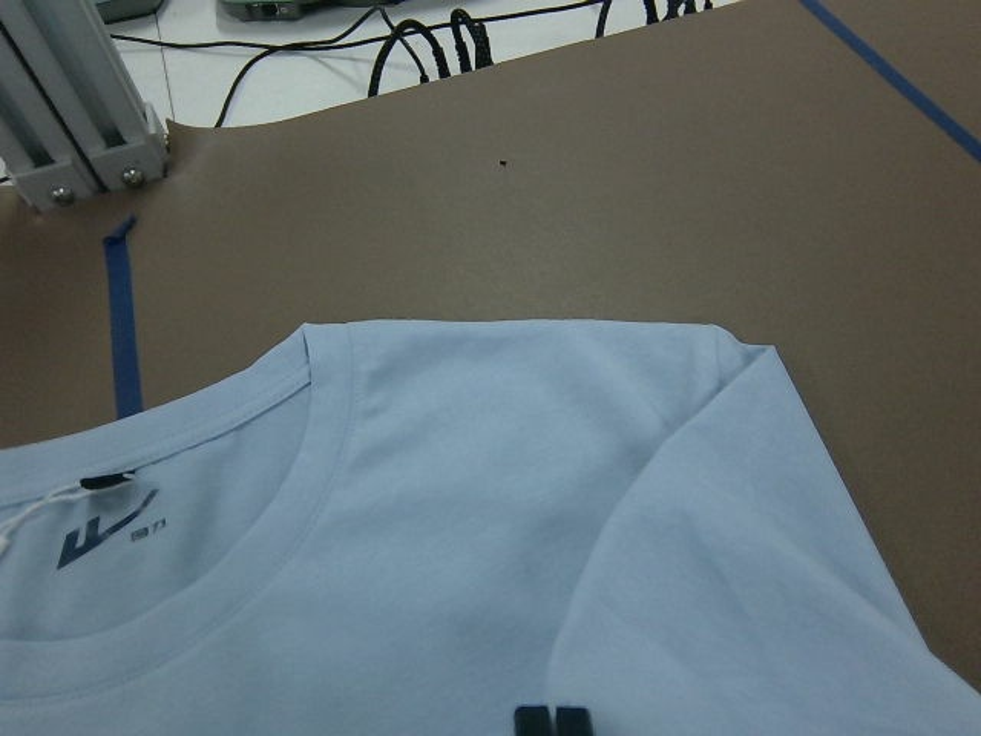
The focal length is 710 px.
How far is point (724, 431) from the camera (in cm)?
26.1
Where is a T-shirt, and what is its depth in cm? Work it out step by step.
Pixel: (410, 528)
Edge pixels: (17, 528), (863, 528)
Apparent size = 863 - 17 = 846 px
Physical size ≈ 29.6 cm
Distance from the camera = focal length · physical size / apparent size = 710 · 29.6 / 846 = 24.8 cm
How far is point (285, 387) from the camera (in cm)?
28.2
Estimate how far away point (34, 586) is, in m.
0.24
